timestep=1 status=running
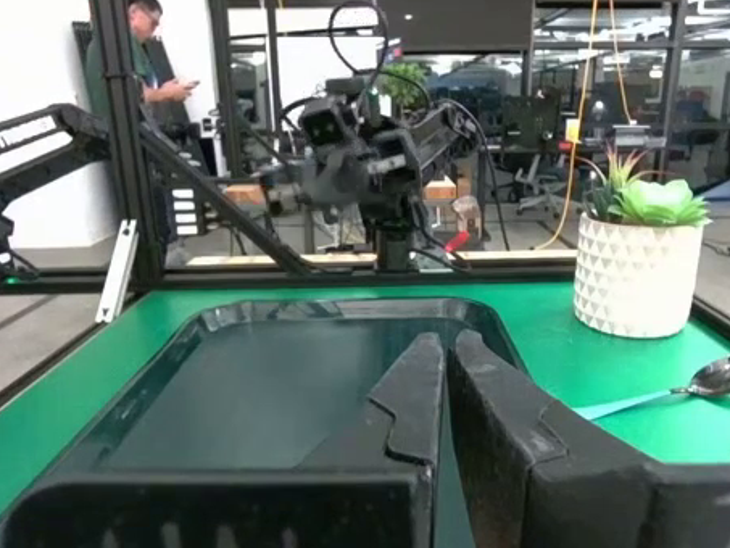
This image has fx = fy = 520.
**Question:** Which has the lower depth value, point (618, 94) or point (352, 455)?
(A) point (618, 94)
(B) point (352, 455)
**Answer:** B

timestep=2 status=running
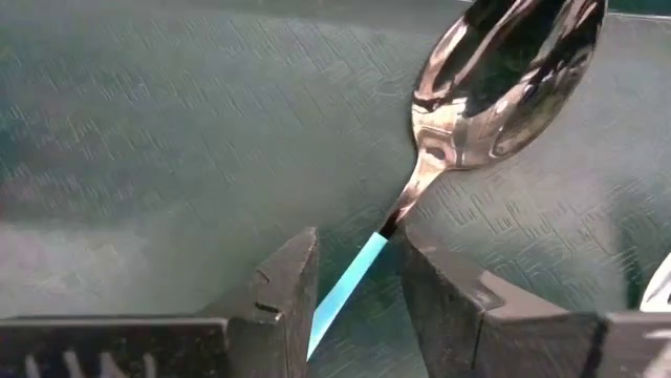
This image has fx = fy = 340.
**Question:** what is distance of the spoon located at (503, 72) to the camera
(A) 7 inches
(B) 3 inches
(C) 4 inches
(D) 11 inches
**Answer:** C

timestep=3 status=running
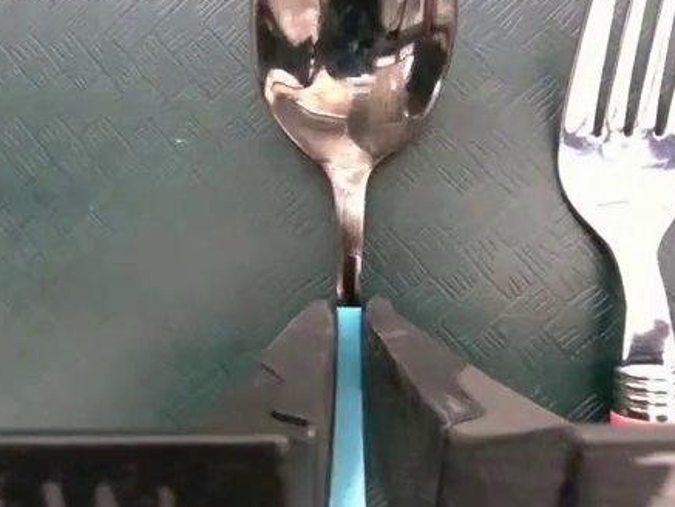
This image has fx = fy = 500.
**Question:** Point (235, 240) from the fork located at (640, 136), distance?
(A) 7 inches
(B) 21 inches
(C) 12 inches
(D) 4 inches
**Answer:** D

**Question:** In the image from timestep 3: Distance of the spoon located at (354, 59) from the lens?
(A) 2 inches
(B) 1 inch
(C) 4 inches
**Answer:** C

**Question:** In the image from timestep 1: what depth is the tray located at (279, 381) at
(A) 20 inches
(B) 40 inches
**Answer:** A

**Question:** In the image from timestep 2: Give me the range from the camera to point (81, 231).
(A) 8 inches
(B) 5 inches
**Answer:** B

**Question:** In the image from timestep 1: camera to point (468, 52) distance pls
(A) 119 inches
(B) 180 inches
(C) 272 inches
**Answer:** B

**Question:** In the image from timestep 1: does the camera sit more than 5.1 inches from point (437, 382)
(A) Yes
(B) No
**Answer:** B

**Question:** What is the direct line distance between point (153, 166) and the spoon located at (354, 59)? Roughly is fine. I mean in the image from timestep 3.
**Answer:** 2 inches

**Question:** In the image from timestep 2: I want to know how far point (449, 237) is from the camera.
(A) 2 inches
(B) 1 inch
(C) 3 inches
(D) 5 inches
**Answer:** D

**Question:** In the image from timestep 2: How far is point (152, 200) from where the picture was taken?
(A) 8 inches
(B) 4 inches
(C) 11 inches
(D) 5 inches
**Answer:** D

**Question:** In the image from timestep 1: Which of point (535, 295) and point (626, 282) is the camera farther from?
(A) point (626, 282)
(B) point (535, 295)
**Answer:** B

